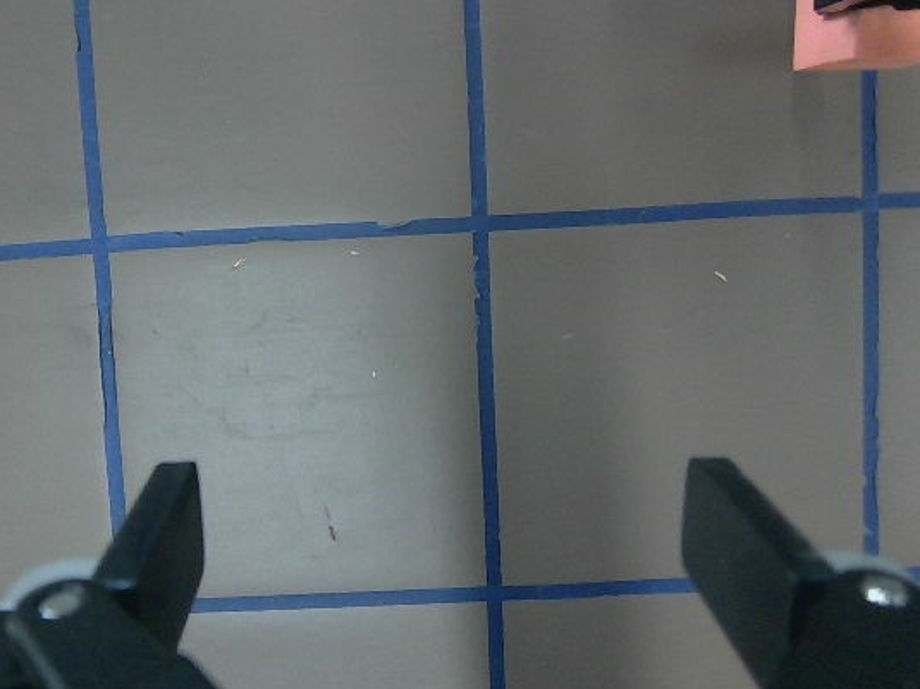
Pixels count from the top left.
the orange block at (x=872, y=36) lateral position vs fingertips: 23.7 centimetres right
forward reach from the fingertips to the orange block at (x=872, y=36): 29.2 centimetres
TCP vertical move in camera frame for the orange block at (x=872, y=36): Up
